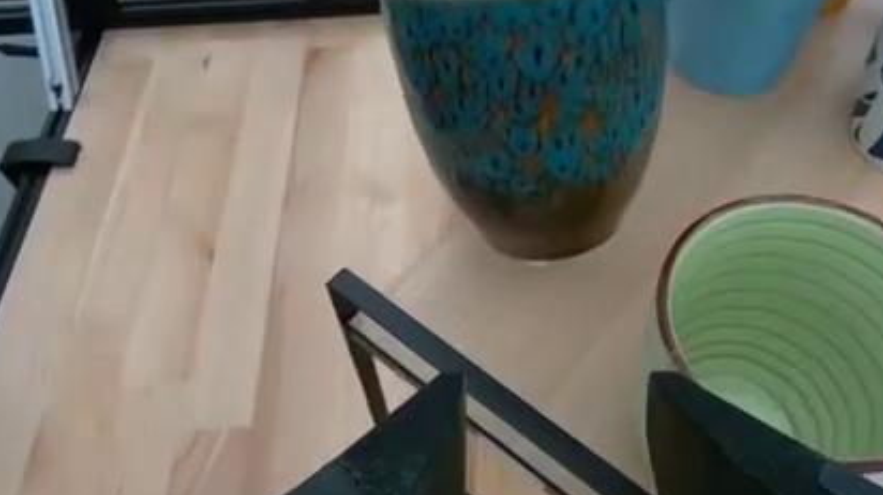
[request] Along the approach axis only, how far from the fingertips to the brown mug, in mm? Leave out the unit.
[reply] 120
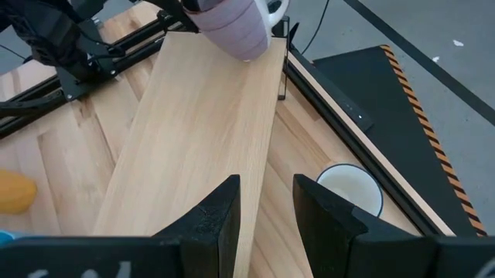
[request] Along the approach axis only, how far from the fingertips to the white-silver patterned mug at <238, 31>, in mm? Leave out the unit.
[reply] 217
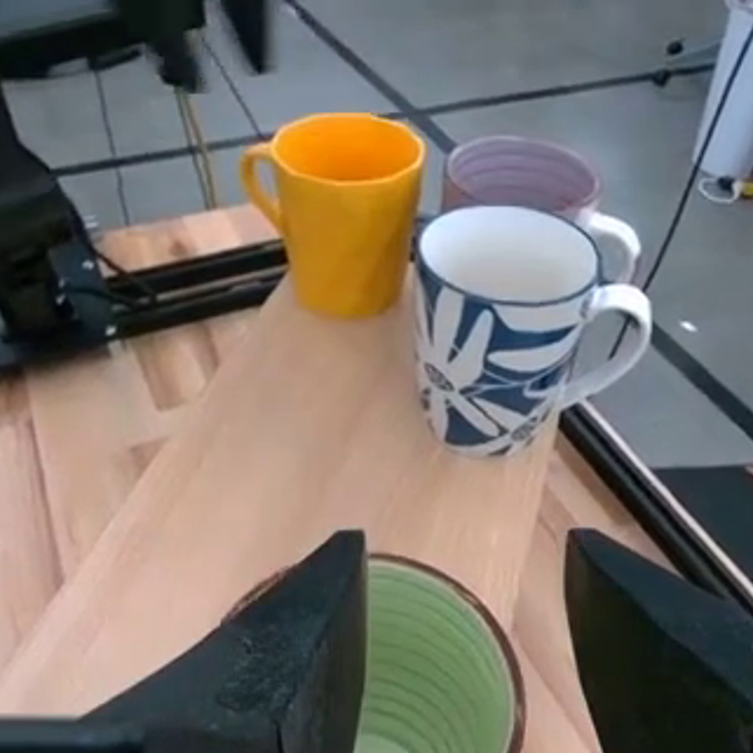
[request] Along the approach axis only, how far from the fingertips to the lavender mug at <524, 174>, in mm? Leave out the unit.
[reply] 353
